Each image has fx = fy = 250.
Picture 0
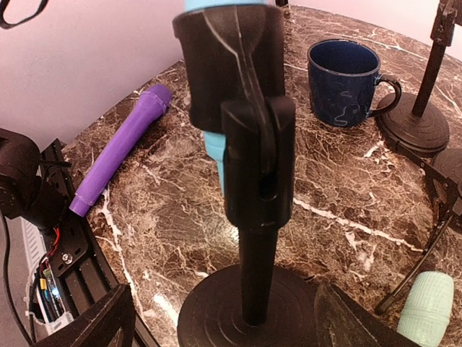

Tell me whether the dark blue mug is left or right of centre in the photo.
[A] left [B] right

[B]

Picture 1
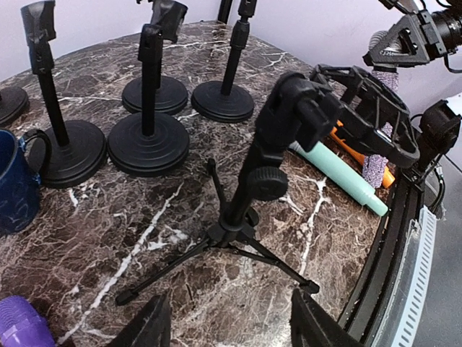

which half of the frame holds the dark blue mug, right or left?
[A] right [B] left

[B]

